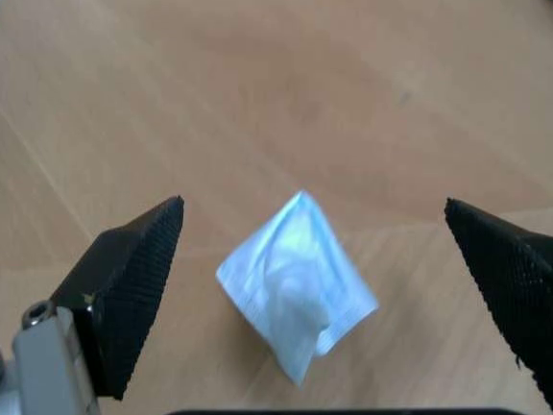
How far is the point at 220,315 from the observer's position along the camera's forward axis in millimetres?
257

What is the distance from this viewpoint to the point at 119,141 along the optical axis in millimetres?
321

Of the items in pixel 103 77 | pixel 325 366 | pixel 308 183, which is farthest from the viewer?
pixel 103 77

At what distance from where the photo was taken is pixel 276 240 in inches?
9.88

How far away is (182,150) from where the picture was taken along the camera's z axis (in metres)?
0.313

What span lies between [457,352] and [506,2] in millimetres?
319

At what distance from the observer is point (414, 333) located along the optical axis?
24.4cm

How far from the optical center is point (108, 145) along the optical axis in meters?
0.321

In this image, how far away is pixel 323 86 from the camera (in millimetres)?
330

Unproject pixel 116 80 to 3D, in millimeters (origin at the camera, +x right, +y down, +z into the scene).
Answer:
(-180, -108, 350)

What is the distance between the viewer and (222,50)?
356 millimetres

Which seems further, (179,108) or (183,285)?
(179,108)

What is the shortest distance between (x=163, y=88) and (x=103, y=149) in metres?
0.079

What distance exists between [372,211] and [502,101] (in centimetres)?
17.1

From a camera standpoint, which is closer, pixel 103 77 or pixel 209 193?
pixel 209 193

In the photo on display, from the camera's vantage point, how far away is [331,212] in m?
0.280

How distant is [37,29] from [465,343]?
1.735 ft

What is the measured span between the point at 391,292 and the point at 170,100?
263mm

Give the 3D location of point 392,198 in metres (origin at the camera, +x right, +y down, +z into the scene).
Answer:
(0.105, -0.006, 0.282)

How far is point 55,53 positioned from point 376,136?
0.379 m

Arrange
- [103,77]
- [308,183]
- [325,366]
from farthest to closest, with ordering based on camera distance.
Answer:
1. [103,77]
2. [308,183]
3. [325,366]

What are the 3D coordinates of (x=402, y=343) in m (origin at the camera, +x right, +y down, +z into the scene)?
(0.098, 0.079, 0.242)

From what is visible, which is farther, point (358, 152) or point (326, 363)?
point (358, 152)
